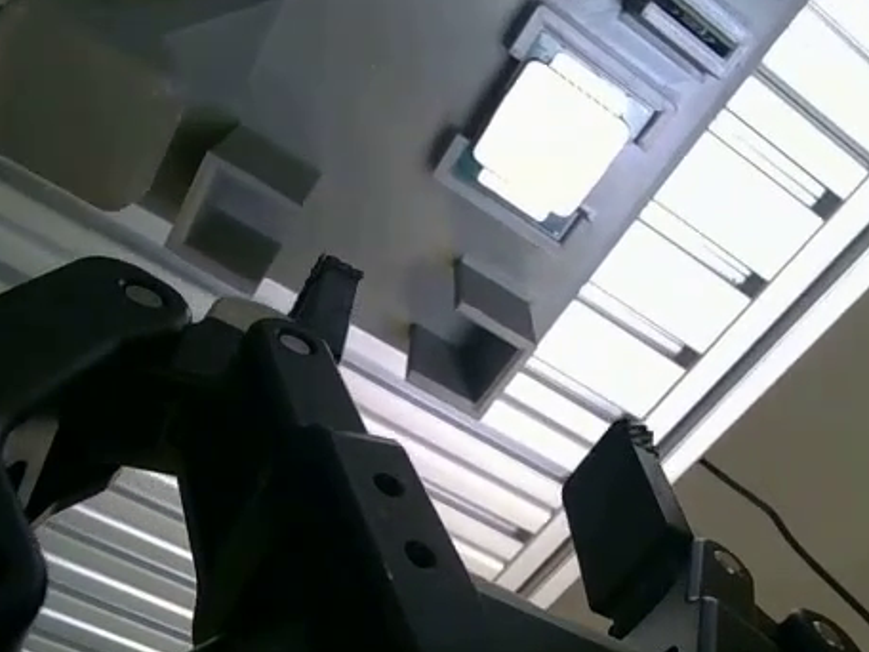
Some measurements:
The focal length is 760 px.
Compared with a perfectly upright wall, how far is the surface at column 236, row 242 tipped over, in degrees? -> Roughly 2°
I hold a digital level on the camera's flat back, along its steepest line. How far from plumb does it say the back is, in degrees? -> Roughly 62°
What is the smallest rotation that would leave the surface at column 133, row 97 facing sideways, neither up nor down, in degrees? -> Roughly 78°
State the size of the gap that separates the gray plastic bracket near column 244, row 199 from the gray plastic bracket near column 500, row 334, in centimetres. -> Roughly 6 cm
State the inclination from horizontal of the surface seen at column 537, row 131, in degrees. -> Roughly 4°
